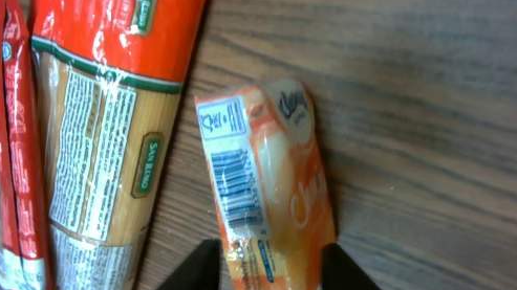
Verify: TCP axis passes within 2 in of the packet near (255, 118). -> yep
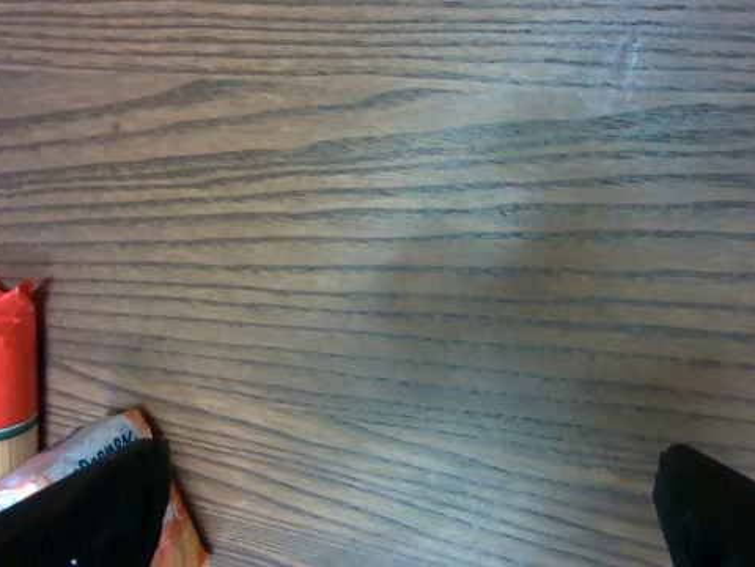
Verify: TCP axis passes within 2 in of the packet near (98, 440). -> nope
